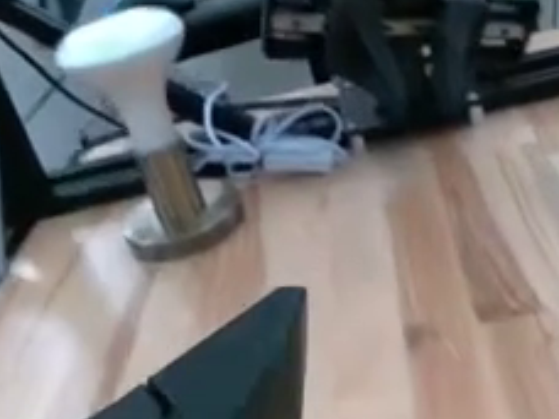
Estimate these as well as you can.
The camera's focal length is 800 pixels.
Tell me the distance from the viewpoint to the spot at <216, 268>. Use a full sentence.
Along the camera's viewing axis, the spot at <216, 268> is 0.600m out.
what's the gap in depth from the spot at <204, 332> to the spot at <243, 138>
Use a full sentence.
With the spot at <204, 332> set to zero depth, the spot at <243, 138> sits at 0.167m.
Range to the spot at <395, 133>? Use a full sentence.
The estimated depth of the spot at <395, 133> from the camera is 0.711m.
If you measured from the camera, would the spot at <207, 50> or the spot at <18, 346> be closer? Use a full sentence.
Looking at the spot at <207, 50> and the spot at <18, 346>, what sits nearer the lens is the spot at <18, 346>.
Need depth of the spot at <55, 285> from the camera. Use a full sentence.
The distance between the camera and the spot at <55, 285> comes out to 0.648m.
